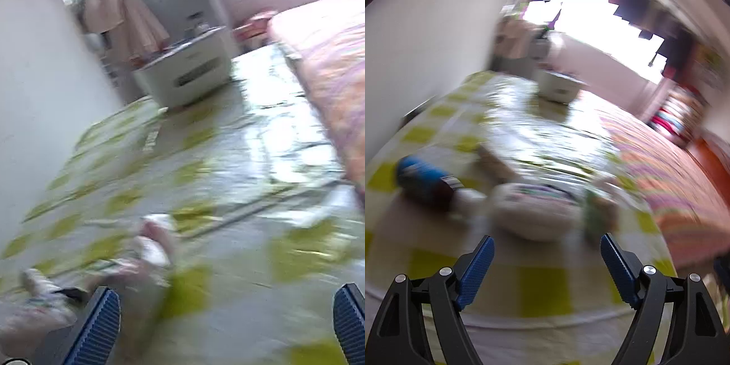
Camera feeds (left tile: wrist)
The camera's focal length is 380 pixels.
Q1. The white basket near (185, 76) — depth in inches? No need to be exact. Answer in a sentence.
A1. Seen from the camera, the white basket near (185, 76) lies at a depth of 29 inches.

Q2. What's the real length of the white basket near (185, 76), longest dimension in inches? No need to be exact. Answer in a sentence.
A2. The estimate for the length of the white basket near (185, 76) is 7 inches.

